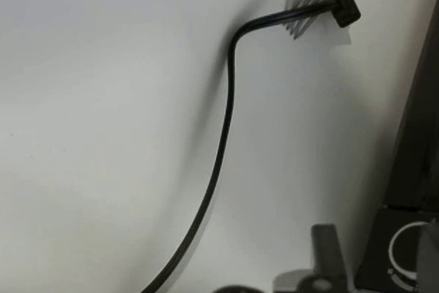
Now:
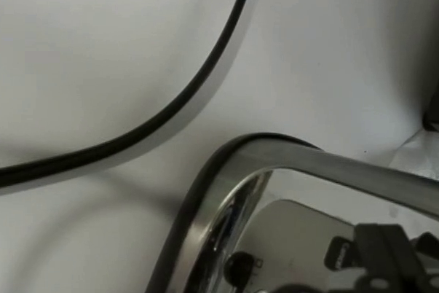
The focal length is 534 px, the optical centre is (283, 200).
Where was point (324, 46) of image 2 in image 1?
[269, 231]
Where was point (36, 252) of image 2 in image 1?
out of view
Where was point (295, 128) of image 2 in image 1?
out of view
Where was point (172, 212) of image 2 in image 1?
out of view
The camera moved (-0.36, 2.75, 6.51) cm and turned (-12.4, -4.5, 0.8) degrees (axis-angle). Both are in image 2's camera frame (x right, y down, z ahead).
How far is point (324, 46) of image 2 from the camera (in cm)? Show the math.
In image 1: (269, 231)
Lens distortion: small
Without the rotation = (269, 231) rotated by (12.4, 4.5, -0.8) degrees = (311, 114)
Disparity in y = 114 - 46 = 68 px
Pixels from centre = 114 - 200 = -86 px
Depth = (focal length · move down - pixels from centre · move ahead) / disparity = (534 · 2.75 - (-86) · 6.51) / 68 = (1468.5 - (-559.86)) / 68 = 2028.36 / 68 = 29.8 cm
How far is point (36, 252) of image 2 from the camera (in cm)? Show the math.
In image 1: out of view, so can't triangulate
Estimated depth ≈ 20.3 cm
